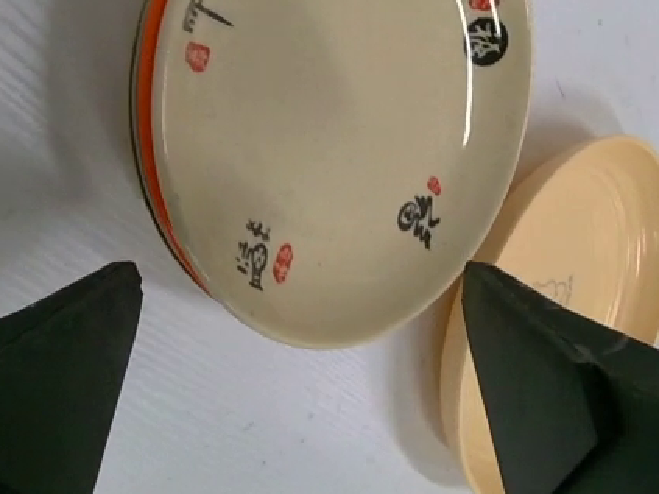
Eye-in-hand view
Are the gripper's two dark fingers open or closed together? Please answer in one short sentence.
The gripper's two fingers are open, with a wide gap between them.
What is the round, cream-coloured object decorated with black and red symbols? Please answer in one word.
Plate
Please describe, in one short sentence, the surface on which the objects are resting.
The objects are resting on a plain white surface.
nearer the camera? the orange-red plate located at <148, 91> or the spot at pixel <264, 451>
orange-red plate located at <148, 91>
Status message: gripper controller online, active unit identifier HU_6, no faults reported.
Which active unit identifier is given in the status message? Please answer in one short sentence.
The active unit identifier is HU_6.
